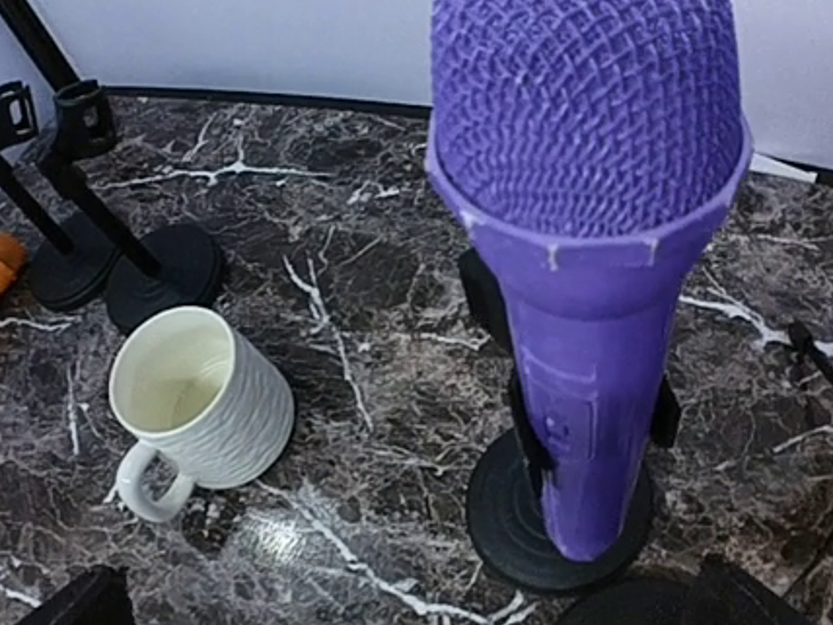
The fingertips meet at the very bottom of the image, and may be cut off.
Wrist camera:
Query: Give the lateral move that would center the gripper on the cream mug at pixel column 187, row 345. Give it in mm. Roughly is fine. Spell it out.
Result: left one hundred forty-seven millimetres
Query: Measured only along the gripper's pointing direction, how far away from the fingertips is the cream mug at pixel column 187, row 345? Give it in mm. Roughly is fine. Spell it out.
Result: two hundred ninety-five millimetres
